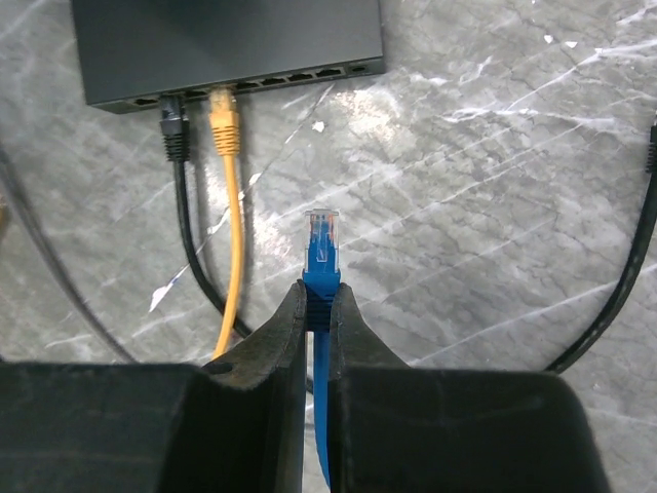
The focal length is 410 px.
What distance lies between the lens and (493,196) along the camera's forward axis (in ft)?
0.684

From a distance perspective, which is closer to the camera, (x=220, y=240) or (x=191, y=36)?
(x=191, y=36)

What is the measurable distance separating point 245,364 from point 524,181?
0.180 meters

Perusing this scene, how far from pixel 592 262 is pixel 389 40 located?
6.08 inches

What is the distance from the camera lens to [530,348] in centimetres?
21.4

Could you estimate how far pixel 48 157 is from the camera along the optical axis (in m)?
0.248

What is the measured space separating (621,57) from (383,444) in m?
0.235

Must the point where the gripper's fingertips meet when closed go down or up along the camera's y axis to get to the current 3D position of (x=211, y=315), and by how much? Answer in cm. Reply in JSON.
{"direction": "down", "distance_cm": 2.4}

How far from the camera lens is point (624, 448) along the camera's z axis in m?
0.212

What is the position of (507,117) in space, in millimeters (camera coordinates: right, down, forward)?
(87, -64, 203)

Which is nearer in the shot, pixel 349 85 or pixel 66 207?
pixel 349 85

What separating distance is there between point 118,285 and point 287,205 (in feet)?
0.395

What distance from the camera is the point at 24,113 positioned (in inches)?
9.74

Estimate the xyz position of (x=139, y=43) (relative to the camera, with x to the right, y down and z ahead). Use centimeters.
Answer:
(-10.0, -10.2, 20.3)

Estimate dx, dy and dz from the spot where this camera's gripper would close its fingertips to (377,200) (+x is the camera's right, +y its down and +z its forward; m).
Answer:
(0.027, -0.042, 0.069)

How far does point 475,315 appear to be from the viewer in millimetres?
217

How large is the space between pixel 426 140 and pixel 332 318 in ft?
0.441

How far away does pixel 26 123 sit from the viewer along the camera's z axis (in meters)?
0.248

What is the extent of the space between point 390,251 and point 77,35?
0.200 meters

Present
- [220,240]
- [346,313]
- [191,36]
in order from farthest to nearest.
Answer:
[220,240] → [191,36] → [346,313]

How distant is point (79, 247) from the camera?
9.89 inches

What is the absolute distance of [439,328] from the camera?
22.0 cm

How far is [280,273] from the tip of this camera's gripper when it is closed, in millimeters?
87

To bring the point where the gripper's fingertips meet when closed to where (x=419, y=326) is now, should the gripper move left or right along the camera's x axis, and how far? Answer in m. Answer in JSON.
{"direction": "right", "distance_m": 0.051}

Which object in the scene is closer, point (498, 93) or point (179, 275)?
point (498, 93)

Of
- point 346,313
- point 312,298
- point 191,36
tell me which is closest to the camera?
point 346,313

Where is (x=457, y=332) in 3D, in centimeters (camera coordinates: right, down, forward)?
(6.6, 4.8, 21.9)
